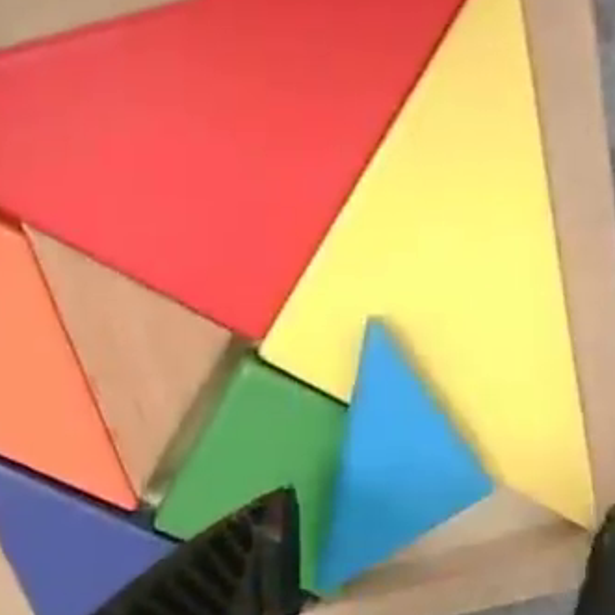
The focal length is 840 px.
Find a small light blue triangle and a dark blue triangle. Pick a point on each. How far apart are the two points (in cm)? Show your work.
Small light blue triangle: at (396, 459), depth ≈ 14.5 cm
Dark blue triangle: at (58, 543), depth ≈ 15.1 cm
Difference in the image plane ≈ 6.2 cm
Depth difference = 15.1 - 14.5 = 0.6 cm
Straight-line distance = √(difference in the image plane² + depth difference²) = √(6.2² + 0.6²) = 6.2 cm
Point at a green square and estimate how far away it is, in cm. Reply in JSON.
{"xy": [249, 467], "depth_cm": 14.7}
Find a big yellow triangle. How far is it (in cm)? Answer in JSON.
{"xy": [457, 283], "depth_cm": 13.6}
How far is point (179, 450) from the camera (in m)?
0.145
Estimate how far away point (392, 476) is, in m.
0.146
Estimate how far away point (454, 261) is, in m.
0.135
